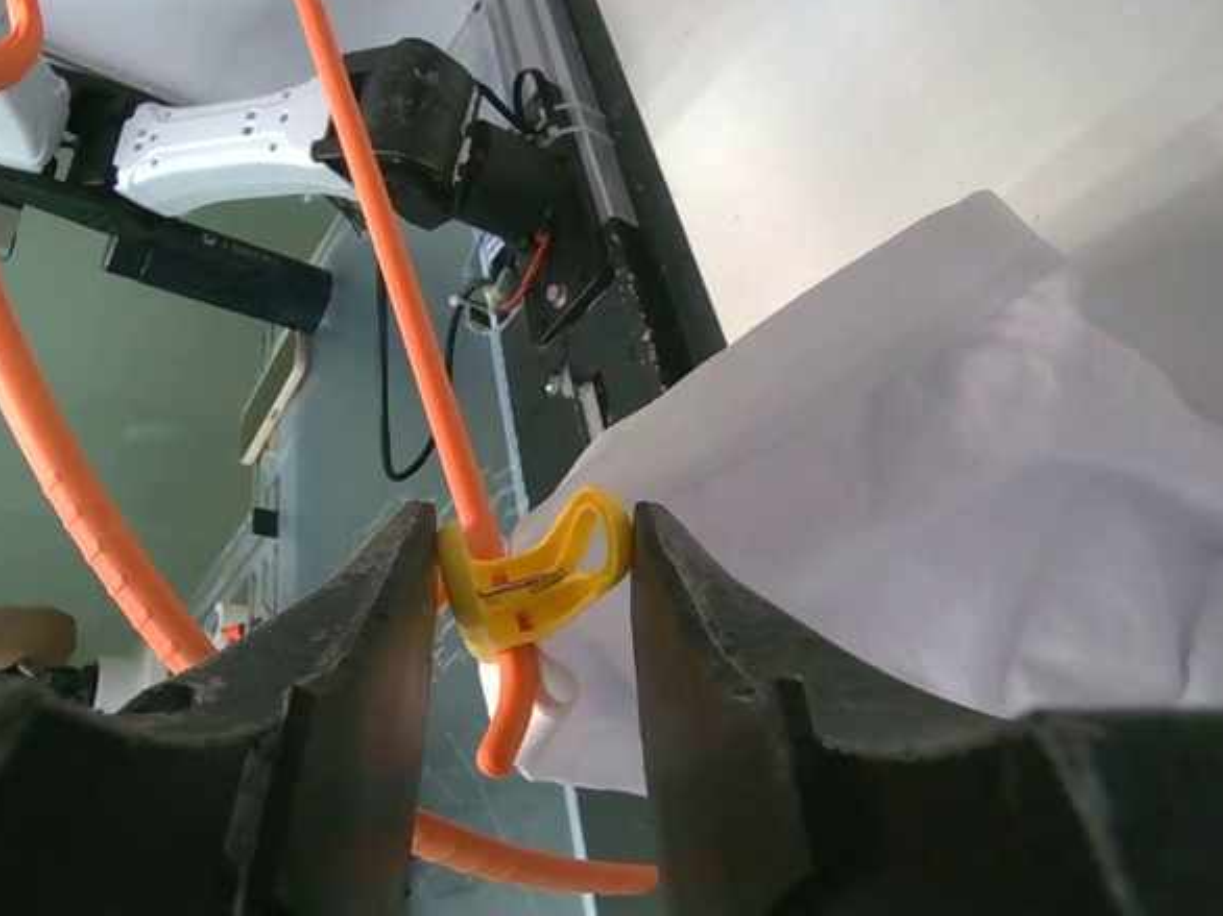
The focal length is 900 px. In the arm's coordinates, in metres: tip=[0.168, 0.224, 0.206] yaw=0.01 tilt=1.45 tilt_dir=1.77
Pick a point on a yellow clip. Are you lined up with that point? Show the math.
Yellow clip: at (516, 593)
Where the gripper would land if lowered straight down: (1026, 622)
Gap right in the image ≈ 0.005 m, after correcting for the viewing angle (in raw pixels, the point is left of the landing spot)
Gap up in the image ≈ -0.015 m, after correcting for the viewing angle (in raw pixels, the point is above the landing spot)
Image right, in the arm's axes = (cos(yaw), sin(yaw)) = (cos(0.01), sin(0.01)) = (1.000, 0.010)
Image up, in the arm's axes = (-sin(yaw), cos(yaw)) = (-0.010, 1.000)
Move = gap right × image right + gap up × image up = 0.005 × (1.000, 0.010) + (-0.015) × (-0.010, 1.000) = (0.005, -0.015) m
Goal = tip + move = (0.168, 0.224) + (0.005, -0.015) = (0.173, 0.209) m
Length of the move = √(0.005² + (-0.015)²) = 0.016 m
Lined up (within 0.02 m)? 0.016 < 0.02, so yes
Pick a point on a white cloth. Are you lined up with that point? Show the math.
White cloth: at (1002, 535)
Where the gripper would land if lowered straight down: (1026, 622)
Gap right in the image ≈ 0.005 m, after correcting for the viewing angle (in raw pixels, the point is left of the landing spot)
Gap up in the image ≈ 0.019 m
Image right, in the arm's axes = (cos(yaw), sin(yaw)) = (cos(0.01), sin(0.01)) = (1.000, 0.010)
Image up, in the arm's axes = (-sin(yaw), cos(yaw)) = (-0.010, 1.000)
Move = gap right × image right + gap up × image up = 0.005 × (1.000, 0.010) + 0.019 × (-0.010, 1.000) = (0.005, 0.019) m
Goal = tip + move = (0.168, 0.224) + (0.005, 0.019) = (0.173, 0.243) m
Length of the move = √(0.005² + 0.019²) = 0.01965 m
Lined up (within 0.02 m)? 0.01965 < 0.02, so yes
